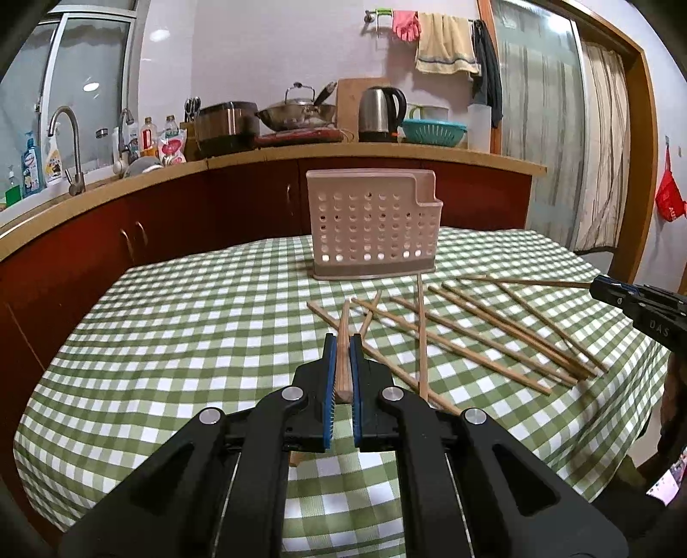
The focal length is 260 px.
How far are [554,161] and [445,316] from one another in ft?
5.618

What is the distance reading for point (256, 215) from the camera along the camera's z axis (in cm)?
86.2

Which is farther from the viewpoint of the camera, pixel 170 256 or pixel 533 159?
pixel 533 159

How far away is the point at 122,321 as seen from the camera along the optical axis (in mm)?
277

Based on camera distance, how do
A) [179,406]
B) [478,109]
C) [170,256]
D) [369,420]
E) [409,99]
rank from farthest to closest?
[409,99] → [478,109] → [170,256] → [179,406] → [369,420]

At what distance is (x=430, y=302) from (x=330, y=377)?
25.9 cm

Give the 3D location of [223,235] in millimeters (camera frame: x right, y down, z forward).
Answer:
(-460, -159, 927)

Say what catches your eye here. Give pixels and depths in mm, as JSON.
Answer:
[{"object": "green-checked tabletop", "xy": [172, 327], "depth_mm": 277}, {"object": "perforated utensil holder", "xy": [373, 232], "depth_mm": 343}]

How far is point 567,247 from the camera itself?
4.371 feet

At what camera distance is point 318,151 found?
717 mm

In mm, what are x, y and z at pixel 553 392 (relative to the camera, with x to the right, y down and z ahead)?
(196, 107, 172)

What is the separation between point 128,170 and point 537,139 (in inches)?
82.28

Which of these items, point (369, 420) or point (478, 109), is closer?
point (369, 420)

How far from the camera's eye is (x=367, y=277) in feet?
1.220

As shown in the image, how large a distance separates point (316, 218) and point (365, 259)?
0.087 m

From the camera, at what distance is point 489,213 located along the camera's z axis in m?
0.714

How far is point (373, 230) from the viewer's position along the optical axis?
341 mm

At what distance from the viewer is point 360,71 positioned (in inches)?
39.77
